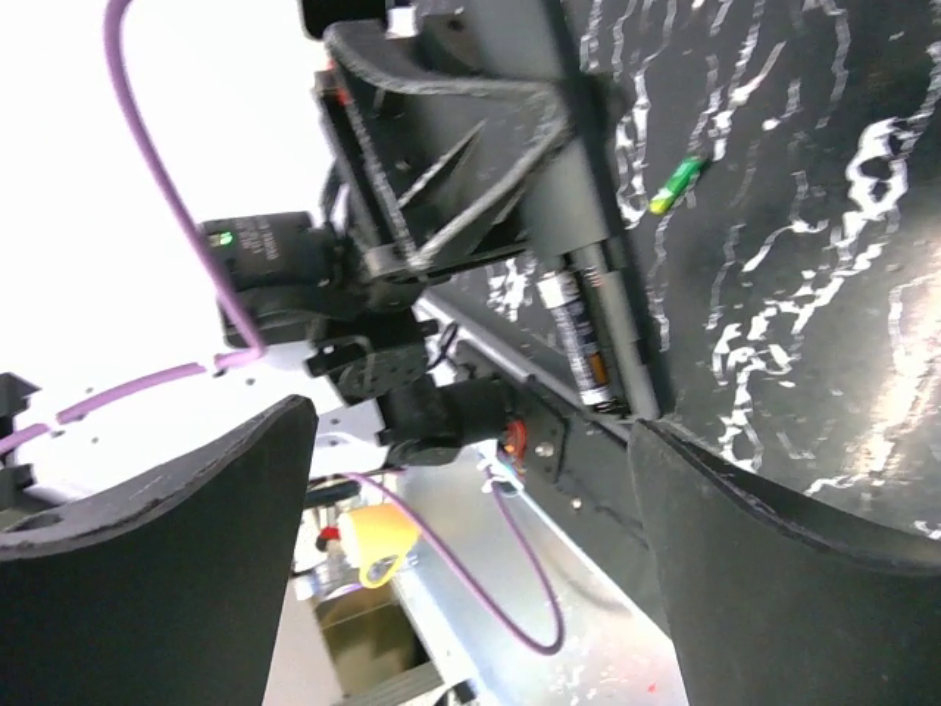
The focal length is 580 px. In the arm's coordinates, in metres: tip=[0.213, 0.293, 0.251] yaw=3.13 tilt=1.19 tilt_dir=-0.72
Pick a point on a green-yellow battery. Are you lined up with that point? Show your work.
Green-yellow battery: at (691, 165)
Going straight down, the gripper lands at: (625, 404)
Error right in the image ≈ -0.136 m (measured parallel to the ground, though from here the point appears right of the landing spot)
Error up in the image ≈ 0.088 m
Image right, in the arm's axes = (cos(yaw), sin(yaw)) = (cos(3.13), sin(3.13)) = (-1.000, 0.012)
Image up, in the arm's axes = (-sin(yaw), cos(yaw)) = (-0.012, -1.000)
Move = error right × image right + error up × image up = -0.136 × (-1.000, 0.012) + 0.088 × (-0.012, -1.000) = (0.135, -0.090) m
Target = tip + move = (0.213, 0.293) + (0.135, -0.090) = (0.348, 0.203) m
Distance to move = √(0.135² + (-0.090)²) = 0.162 m
Lined up (within 0.02 m)? 0.162 ≥ 0.02, so no
